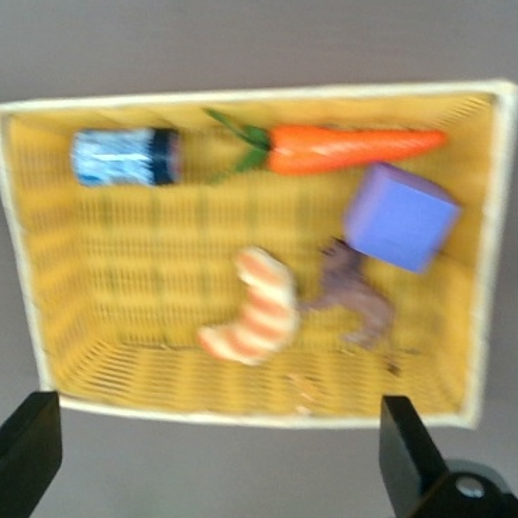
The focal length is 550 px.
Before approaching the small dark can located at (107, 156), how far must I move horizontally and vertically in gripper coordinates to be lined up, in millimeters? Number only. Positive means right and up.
-108, 70
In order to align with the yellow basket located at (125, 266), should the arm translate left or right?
left
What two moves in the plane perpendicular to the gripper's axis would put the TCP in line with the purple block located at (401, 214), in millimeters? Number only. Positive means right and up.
119, 26
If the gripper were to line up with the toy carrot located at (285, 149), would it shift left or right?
right
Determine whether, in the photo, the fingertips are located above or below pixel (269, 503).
above
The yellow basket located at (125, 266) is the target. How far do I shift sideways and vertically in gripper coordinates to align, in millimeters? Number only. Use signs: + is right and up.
-114, -35
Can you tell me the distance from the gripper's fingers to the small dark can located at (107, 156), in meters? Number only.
0.304
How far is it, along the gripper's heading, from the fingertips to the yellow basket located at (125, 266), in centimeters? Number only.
34.7
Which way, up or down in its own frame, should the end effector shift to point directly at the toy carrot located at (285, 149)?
up
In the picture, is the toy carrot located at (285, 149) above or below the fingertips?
above
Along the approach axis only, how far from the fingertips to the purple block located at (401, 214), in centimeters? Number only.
25.5
